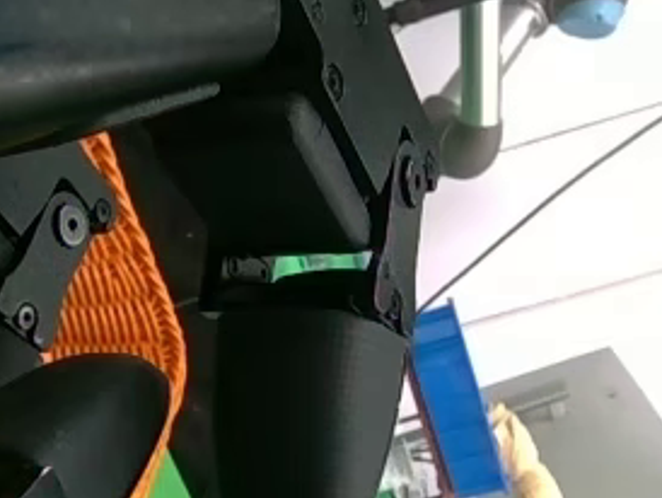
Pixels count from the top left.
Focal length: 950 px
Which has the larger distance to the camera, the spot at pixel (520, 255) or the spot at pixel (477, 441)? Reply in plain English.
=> I think the spot at pixel (520, 255).
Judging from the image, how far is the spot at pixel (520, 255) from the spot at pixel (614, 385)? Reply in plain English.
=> 0.50 m
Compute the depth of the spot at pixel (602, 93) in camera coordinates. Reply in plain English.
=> The spot at pixel (602, 93) sits about 2.13 m away.
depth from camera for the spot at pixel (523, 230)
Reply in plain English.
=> About 2.24 m from the camera.
